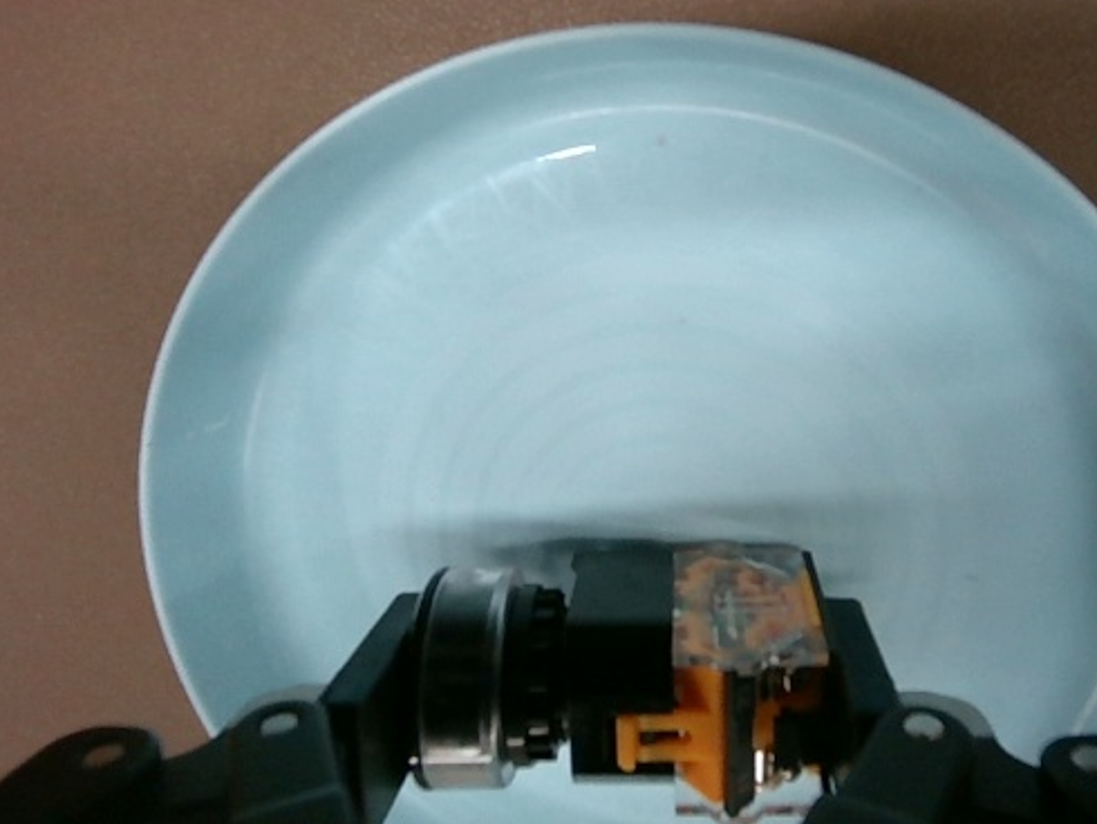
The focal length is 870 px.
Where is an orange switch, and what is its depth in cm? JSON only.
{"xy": [719, 661], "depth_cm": 12.4}
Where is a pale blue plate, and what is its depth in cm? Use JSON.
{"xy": [695, 305], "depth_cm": 14.5}
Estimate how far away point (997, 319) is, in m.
0.14
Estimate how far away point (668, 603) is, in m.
0.14
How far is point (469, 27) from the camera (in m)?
0.14
